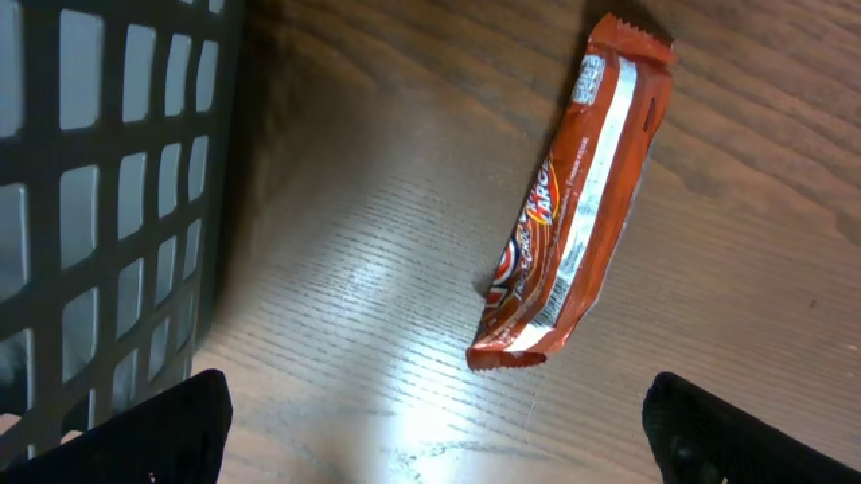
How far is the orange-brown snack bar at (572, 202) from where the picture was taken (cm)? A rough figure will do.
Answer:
Maybe 19cm.
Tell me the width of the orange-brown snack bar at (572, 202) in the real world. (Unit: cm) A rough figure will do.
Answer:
roughly 5cm
